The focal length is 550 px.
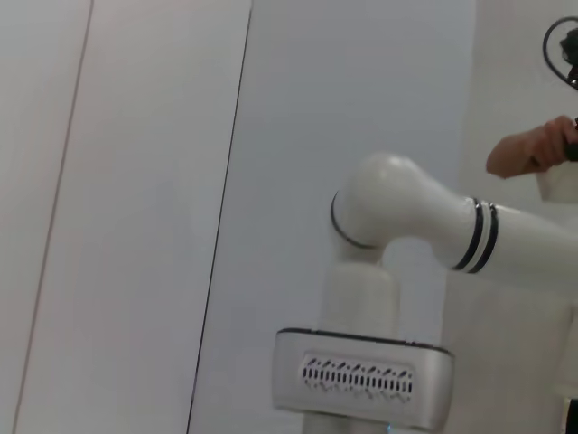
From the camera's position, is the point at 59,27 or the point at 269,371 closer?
the point at 59,27

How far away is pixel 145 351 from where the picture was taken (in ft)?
2.454

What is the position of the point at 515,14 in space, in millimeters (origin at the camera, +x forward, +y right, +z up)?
(1843, 771, 679)

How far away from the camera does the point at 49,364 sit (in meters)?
0.569

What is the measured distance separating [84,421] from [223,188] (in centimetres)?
43.3

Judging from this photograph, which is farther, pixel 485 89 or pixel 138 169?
pixel 485 89

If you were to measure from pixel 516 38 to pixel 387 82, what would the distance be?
3.798 feet

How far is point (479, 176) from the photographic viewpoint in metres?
1.780

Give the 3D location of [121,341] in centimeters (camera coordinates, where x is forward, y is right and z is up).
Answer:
(69.1, -20.1, -15.2)

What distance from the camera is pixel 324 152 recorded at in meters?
0.915

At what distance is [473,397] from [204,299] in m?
1.068

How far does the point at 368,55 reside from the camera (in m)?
0.924

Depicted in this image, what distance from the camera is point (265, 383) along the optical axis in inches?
34.59

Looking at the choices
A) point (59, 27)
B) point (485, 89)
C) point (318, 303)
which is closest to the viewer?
point (59, 27)

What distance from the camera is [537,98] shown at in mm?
1786

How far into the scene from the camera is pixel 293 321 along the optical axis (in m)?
0.883

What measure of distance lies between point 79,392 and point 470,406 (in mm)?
1308

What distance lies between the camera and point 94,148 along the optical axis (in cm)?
60.4

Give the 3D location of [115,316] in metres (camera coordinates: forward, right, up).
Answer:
(0.673, -0.204, -0.119)

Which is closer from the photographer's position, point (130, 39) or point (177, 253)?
point (130, 39)

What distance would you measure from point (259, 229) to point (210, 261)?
0.319ft

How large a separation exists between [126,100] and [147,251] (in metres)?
0.198

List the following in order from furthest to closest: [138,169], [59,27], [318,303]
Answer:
[318,303] > [138,169] > [59,27]
